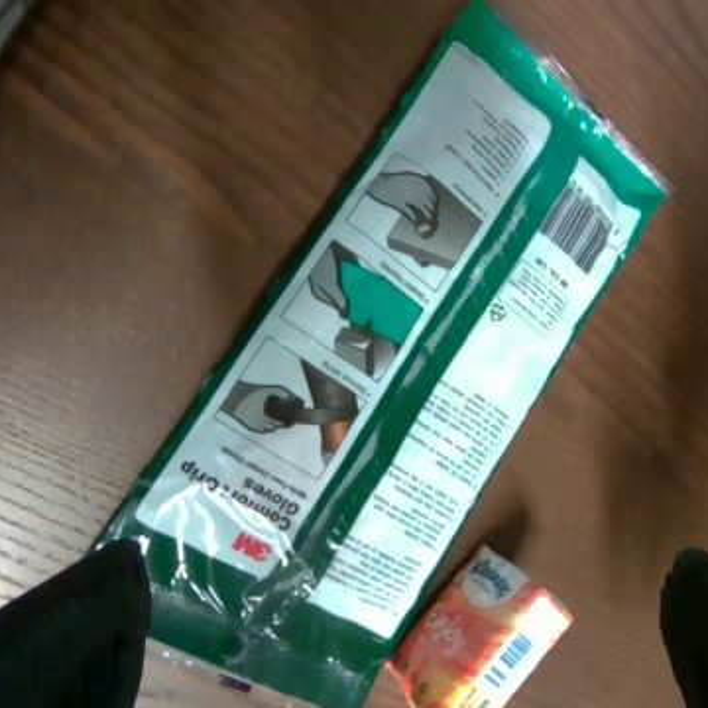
**Question:** Which way, up or down in the image, would the packet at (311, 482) have to slide to end up at the white barcode label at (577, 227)?
**Answer:** Up

**Question:** hey, in this photo is the white barcode label on the left or right side of the packet?
**Answer:** Right

